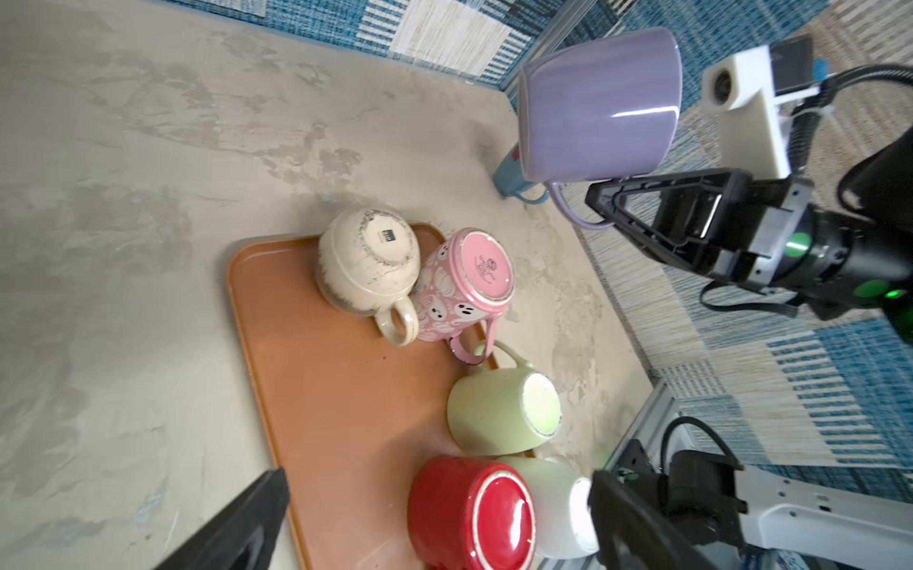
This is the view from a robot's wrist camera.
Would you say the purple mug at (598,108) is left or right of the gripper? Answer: right
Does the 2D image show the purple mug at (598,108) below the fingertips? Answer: no
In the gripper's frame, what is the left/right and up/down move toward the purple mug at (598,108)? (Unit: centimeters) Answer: right: 10.2 cm / up: 8.6 cm
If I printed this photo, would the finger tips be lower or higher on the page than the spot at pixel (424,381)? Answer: lower
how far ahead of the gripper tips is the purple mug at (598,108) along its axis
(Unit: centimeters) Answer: 15.8 cm
